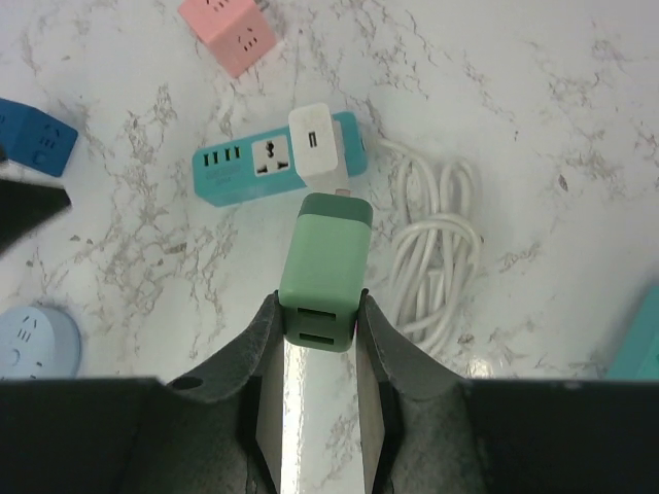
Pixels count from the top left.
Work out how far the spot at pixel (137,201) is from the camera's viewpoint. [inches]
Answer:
~16.6 in
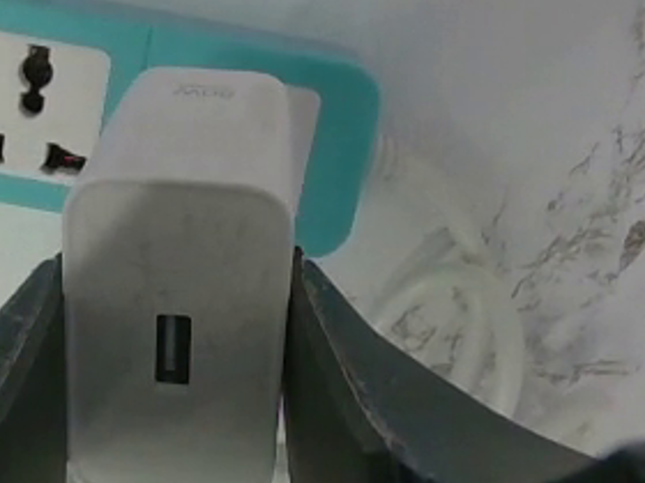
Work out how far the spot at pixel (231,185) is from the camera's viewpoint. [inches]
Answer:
~4.6 in
